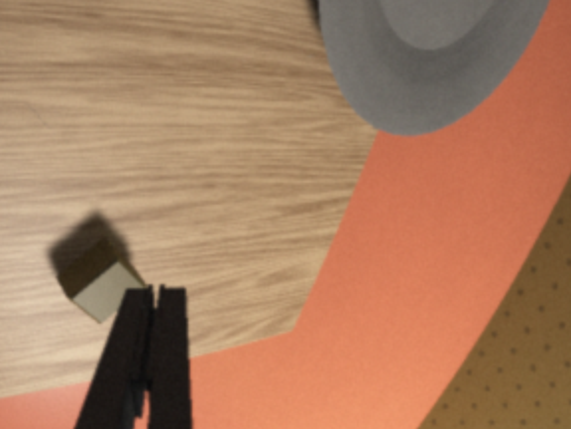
the block at (100, 281) depth value = 21.6 cm.
point (447, 273) camera depth = 47.7 cm.
point (484, 277) z distance from camera = 55.0 cm.
camera-to-point (568, 304) distance = 57.7 cm.
